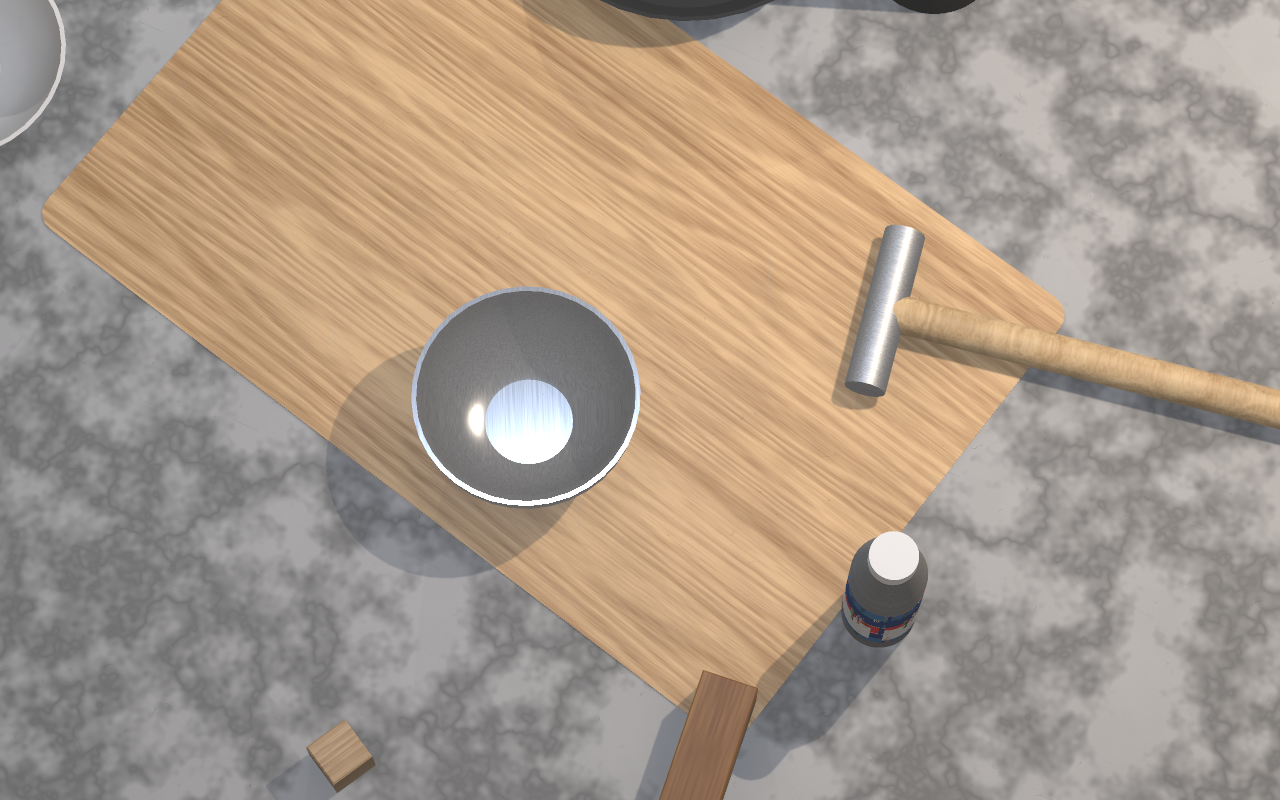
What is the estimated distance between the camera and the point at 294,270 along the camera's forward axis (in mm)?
2272

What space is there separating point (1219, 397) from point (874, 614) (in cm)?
28.3

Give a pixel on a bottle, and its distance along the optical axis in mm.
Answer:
(884, 590), 2086 mm

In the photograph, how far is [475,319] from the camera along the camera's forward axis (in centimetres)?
221.6

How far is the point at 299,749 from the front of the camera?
2.18m

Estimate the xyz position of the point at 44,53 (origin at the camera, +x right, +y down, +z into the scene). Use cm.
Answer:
(-39.4, -22.9, 229.7)

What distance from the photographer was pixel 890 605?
2097 mm

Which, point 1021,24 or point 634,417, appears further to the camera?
point 1021,24

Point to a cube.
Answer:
[341,756]

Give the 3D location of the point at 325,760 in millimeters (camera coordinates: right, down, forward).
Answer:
(-195, 223, 2149)

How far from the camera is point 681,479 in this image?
87.81 inches

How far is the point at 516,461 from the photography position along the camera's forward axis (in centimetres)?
223.0

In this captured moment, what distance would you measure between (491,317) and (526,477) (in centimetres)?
10.5

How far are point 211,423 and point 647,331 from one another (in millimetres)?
289

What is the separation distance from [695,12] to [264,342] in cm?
35.8

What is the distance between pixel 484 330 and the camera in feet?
7.31

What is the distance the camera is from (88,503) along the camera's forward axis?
2228mm
